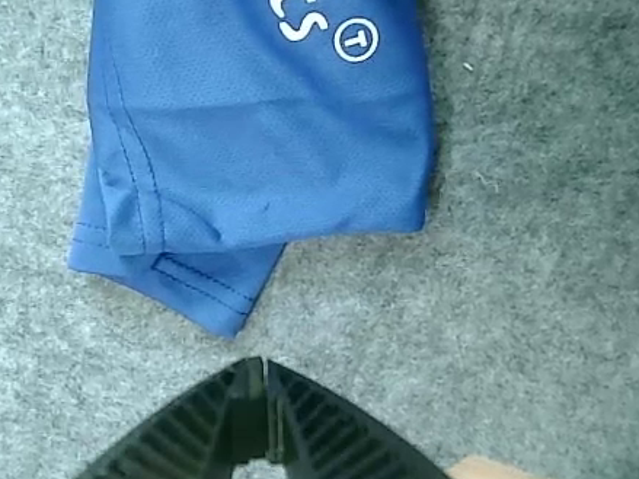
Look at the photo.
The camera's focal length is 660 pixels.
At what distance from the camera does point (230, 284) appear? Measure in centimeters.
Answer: 22.9 centimeters.
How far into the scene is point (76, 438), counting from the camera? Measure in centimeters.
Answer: 25.6 centimeters.
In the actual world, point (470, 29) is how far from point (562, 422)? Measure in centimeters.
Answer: 13.7 centimeters.
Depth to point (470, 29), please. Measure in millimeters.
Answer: 214 millimeters.
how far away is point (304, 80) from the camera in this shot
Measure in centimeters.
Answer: 19.7 centimeters.
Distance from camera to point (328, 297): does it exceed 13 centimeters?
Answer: Yes.
